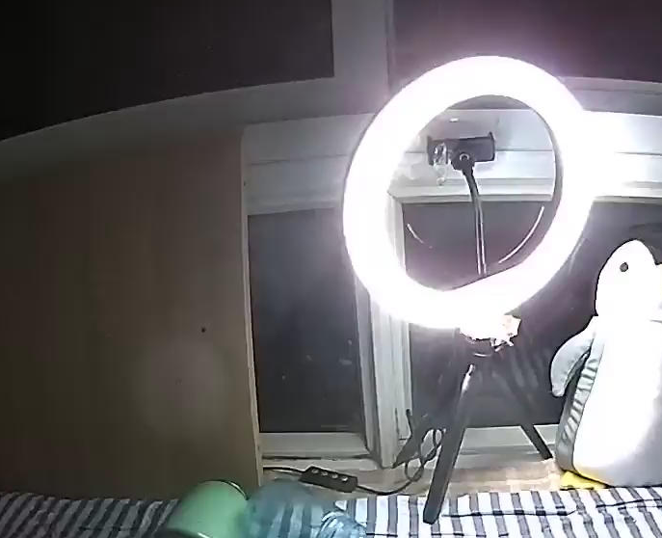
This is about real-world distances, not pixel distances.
As the crow flies, the spot at 430,511 to the spot at 570,33 is 57.4 cm.
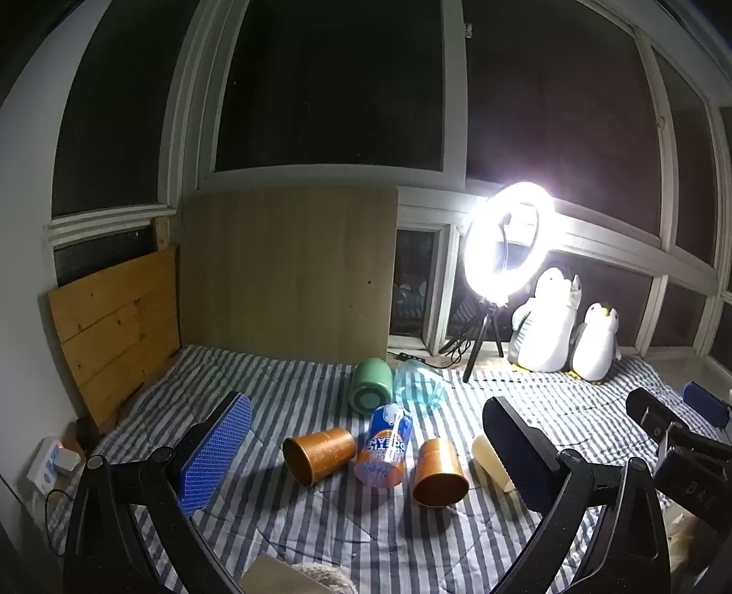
As the crow flies, the spot at 477,327 to the spot at 549,395 is 25.6 cm.
